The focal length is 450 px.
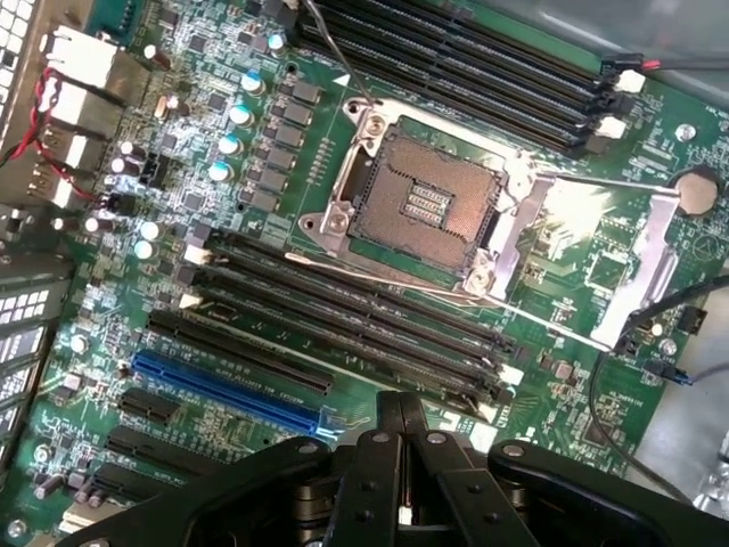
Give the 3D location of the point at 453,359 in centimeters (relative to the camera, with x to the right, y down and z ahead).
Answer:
(4.3, 3.8, 21.2)

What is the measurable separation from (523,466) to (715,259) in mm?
181

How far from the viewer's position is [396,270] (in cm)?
20.9

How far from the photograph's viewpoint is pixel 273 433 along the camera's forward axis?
0.718 feet

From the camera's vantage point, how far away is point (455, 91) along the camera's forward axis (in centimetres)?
20.0

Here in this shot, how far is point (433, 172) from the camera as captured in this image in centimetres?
20.4

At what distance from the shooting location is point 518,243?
0.671 ft

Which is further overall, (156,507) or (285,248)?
(285,248)

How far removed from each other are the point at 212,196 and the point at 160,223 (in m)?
0.026

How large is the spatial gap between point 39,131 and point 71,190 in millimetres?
25

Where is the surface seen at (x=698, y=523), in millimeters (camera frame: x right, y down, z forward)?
(58, 42, 77)

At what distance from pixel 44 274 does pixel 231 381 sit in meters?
0.093

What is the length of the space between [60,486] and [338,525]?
0.215 m

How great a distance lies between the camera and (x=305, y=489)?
3.82 inches

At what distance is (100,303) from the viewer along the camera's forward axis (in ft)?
0.694

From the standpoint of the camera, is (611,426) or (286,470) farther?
(611,426)

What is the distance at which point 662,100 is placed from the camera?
0.204 meters

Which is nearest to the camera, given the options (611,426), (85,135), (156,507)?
(156,507)

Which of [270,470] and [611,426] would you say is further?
[611,426]

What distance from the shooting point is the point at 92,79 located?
0.566 ft

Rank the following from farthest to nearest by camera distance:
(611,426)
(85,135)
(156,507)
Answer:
1. (611,426)
2. (85,135)
3. (156,507)

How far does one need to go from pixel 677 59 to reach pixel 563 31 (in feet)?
0.157

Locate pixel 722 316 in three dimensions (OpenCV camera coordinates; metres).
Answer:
(0.174, 0.018, 0.214)
